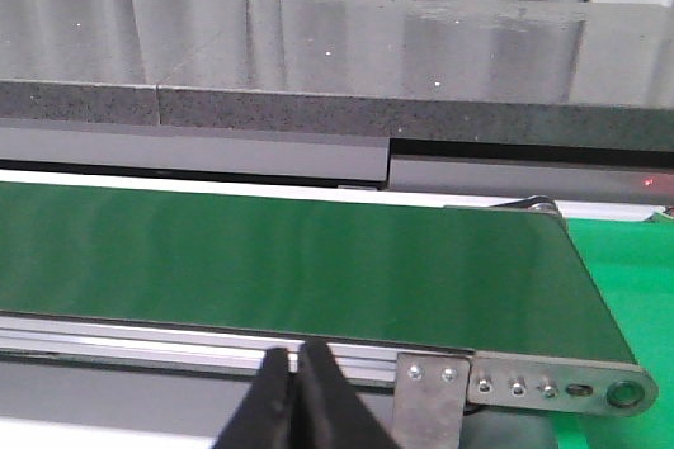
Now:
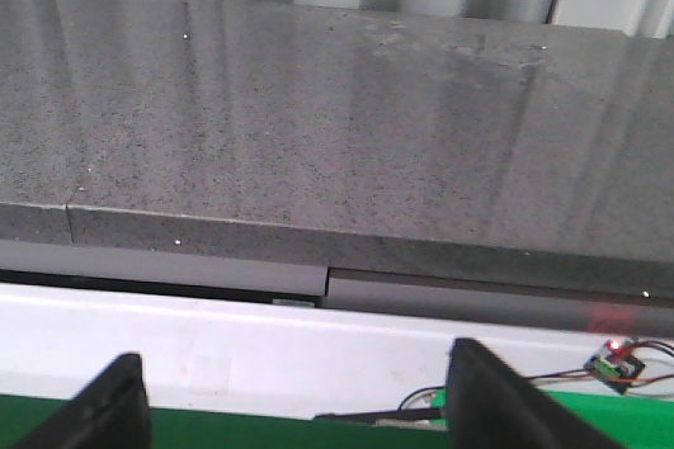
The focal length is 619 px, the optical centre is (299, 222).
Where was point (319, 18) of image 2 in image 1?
[369, 2]
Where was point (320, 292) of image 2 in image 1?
[382, 177]
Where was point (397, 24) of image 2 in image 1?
[442, 4]
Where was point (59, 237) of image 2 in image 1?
[149, 118]
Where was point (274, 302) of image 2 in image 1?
[339, 187]
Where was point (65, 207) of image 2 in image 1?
[155, 87]
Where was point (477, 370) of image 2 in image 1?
on the gripper
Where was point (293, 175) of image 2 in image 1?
[354, 73]
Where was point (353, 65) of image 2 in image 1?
[403, 23]
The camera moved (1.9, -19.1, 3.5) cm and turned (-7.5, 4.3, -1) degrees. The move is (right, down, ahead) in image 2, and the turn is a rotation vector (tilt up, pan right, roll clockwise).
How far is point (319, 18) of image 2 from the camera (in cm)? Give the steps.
Same point in image 1: (369, 2)
Lens distortion: small
Corrected for the turn = (369, 2) rotated by (7.5, -4.3, 1) degrees = (330, -92)
Shift in y = -92 - 18 = -110 px
Pixels from centre = -92 - 222 = -314 px
Depth = (focal length * move down - pixels from centre * move ahead) / shift = (619 * (-19.1) - (-314) * 3.5) / (-110) = (-11822.9 - (-1099)) / (-110) = -10723.9 / (-110) = 97.5 cm
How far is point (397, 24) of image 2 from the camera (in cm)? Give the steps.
Same point in image 1: (442, 4)
Lens distortion: small
Corrected for the turn = (442, 4) rotated by (7.5, -4.3, 1) degrees = (405, -86)
Shift in y = -86 - 24 = -110 px
Pixels from centre = -86 - 222 = -308 px
Depth = (focal length * move down - pixels from centre * move ahead) / shift = (619 * (-19.1) - (-308) * 3.5) / (-110) = (-11822.9 - (-1078)) / (-110) = -10744.9 / (-110) = 97.7 cm
